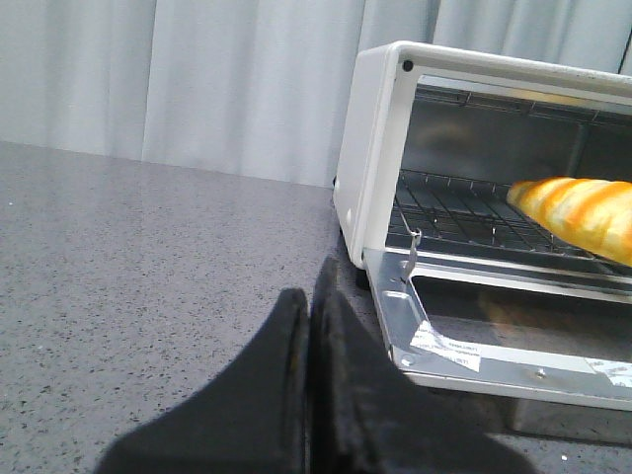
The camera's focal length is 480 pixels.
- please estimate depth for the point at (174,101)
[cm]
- roughly 74.0 centimeters
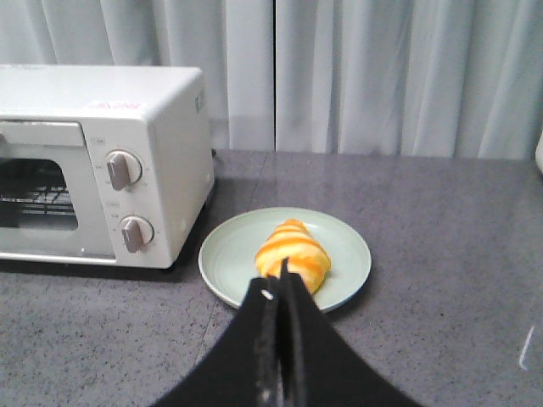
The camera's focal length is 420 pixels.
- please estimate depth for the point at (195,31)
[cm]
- roughly 70.8 centimeters
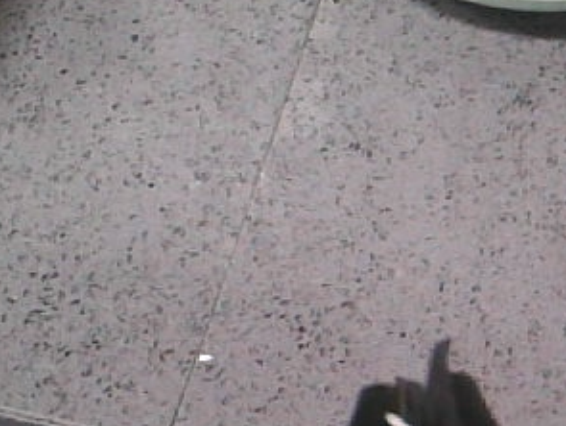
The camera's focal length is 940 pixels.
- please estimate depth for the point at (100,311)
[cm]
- roughly 30.9 centimeters
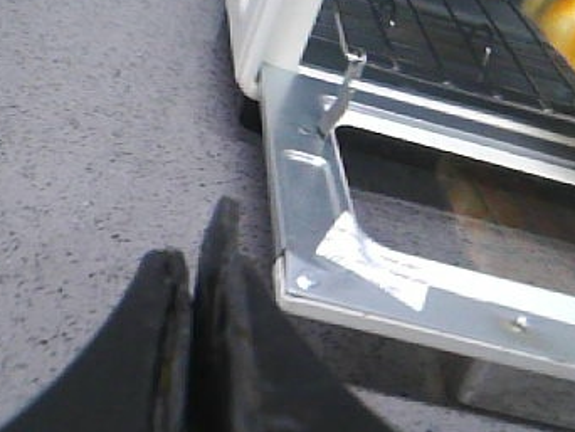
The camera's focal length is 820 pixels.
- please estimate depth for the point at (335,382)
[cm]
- roughly 8.7 centimeters
